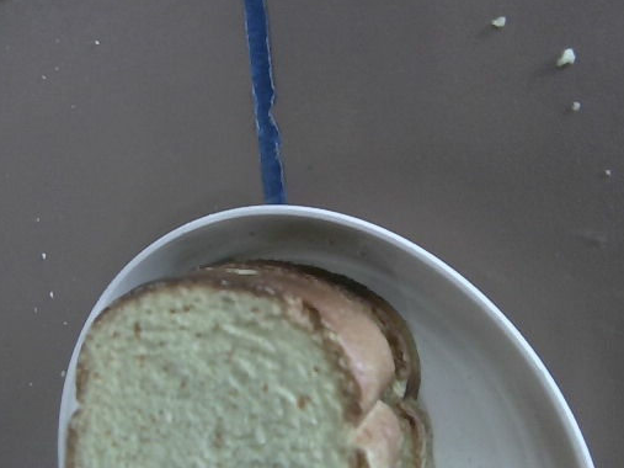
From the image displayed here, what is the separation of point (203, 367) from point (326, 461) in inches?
1.77

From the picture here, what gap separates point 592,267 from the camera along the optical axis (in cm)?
17.6

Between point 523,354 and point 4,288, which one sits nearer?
point 523,354

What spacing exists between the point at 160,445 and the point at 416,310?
0.310 feet

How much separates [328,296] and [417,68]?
0.282ft

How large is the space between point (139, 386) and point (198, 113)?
11.3 cm

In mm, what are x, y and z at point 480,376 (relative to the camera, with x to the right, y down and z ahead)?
(55, 47, 189)

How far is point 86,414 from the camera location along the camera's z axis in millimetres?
189

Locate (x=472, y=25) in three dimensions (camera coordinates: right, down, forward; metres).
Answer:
(0.053, -0.069, 0.189)

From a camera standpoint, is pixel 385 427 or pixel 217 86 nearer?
pixel 385 427

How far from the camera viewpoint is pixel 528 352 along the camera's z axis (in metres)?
0.184

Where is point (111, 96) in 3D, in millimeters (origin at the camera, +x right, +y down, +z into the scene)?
(-91, -62, 254)

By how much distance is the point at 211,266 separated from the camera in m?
0.198

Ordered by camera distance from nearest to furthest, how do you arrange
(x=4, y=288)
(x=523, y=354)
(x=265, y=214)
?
(x=523, y=354)
(x=265, y=214)
(x=4, y=288)

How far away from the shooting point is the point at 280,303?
0.520ft

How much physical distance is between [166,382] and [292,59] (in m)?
0.125

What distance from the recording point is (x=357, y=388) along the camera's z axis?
15.0 centimetres

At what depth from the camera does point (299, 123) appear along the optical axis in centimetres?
21.5

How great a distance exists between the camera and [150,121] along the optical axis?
245 mm

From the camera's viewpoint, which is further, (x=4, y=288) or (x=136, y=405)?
(x=4, y=288)

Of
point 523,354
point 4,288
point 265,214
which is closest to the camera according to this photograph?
point 523,354

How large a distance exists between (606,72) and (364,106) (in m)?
0.076

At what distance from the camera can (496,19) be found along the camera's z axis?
0.185 m
